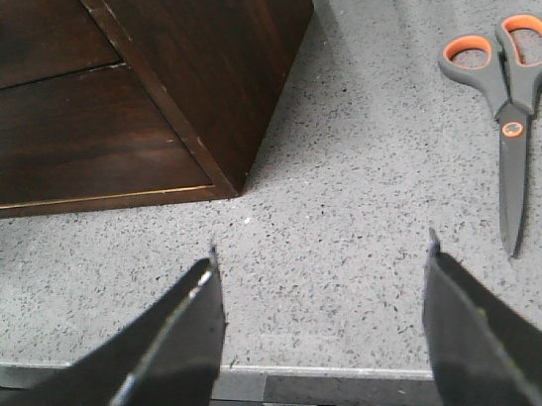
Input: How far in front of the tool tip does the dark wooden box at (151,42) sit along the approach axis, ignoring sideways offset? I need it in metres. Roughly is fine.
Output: That'd be 0.16m.
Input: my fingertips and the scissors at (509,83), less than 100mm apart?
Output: No.
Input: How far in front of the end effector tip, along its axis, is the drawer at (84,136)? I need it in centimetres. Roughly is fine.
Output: Roughly 20cm ahead of the tips.
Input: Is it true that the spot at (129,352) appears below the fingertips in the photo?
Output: Yes.
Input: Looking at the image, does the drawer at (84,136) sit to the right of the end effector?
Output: No.
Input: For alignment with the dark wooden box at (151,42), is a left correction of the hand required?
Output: Yes.
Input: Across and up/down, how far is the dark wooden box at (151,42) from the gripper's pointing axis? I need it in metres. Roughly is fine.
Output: Go 0.09m left and 0.04m up.
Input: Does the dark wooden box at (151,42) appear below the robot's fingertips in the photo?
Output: No.
